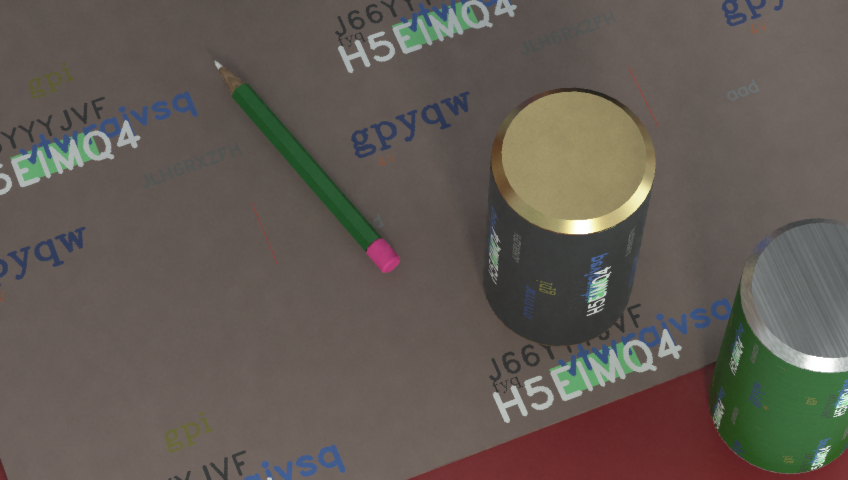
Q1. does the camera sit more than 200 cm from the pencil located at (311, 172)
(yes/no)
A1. No.

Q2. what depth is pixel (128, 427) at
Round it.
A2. Measured from the camera, pixel (128, 427) is 112 cm away.

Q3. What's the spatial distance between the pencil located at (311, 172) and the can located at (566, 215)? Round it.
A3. Measured in 3D, the distance from the pencil located at (311, 172) to the can located at (566, 215) is 17 cm.

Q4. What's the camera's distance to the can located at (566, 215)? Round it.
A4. The distance between the lens and the can located at (566, 215) is 103 cm.

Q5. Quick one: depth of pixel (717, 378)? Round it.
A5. Pixel (717, 378) sits 109 cm from the camera.

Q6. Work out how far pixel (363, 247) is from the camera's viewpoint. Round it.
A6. Relative to the camera, pixel (363, 247) sits at a depth of 115 cm.

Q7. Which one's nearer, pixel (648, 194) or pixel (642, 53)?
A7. From the camera's viewpoint, the closer of pixel (648, 194) and pixel (642, 53) is pixel (648, 194).

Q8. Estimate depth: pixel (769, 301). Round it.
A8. Measured from the camera, pixel (769, 301) is 101 cm away.

